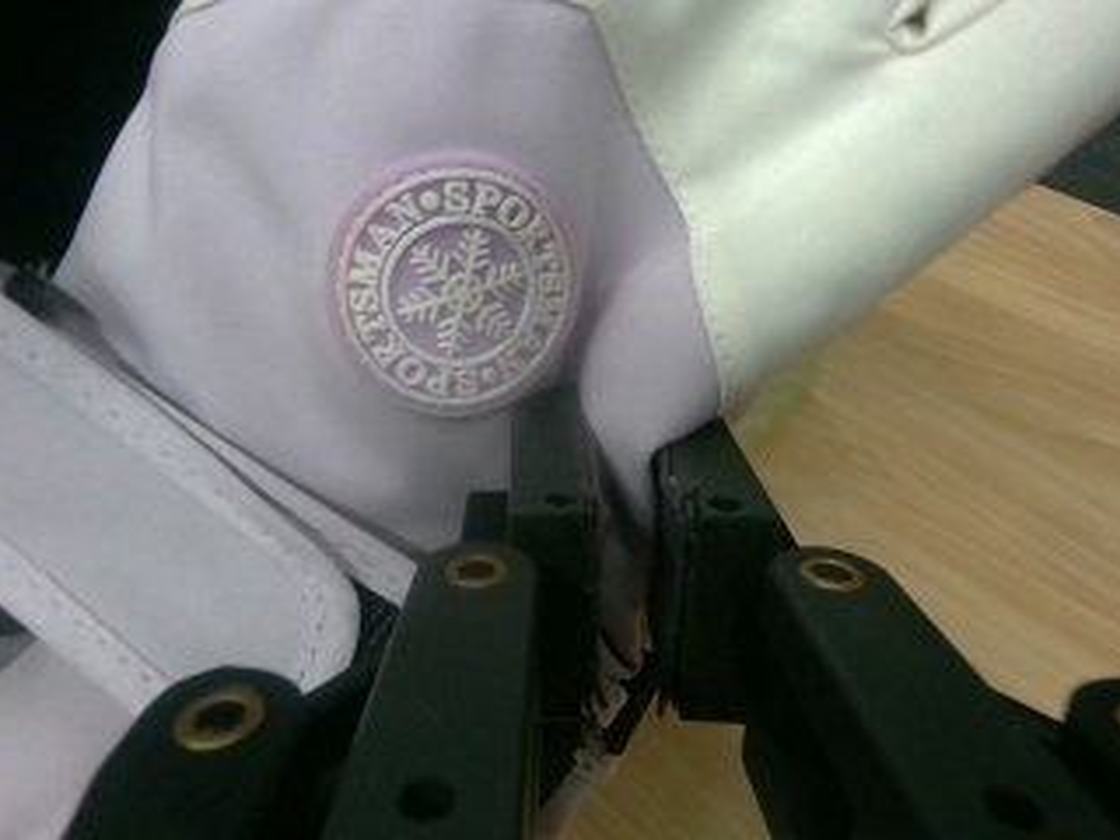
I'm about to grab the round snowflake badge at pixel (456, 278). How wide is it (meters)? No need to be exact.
Somewhere near 0.03 m.
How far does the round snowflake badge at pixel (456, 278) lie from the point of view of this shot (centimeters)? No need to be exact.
Looks like 10 cm.
